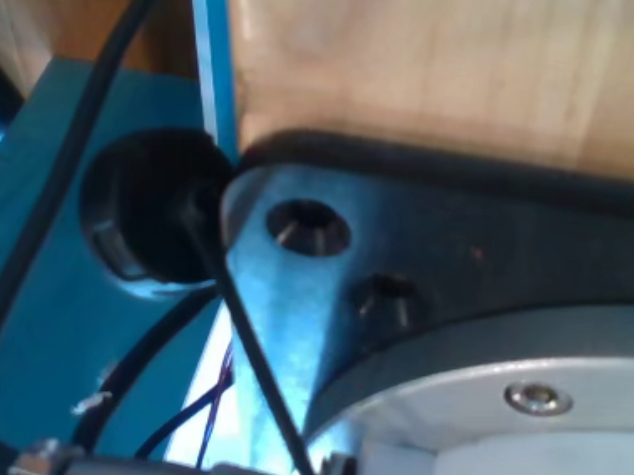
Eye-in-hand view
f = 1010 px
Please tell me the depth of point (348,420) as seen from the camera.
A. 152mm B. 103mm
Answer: A
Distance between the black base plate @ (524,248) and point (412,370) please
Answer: 23mm
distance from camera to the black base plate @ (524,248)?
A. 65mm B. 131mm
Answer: B
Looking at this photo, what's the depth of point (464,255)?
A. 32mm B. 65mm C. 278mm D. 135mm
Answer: D
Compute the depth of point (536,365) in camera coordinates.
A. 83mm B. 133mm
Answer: B
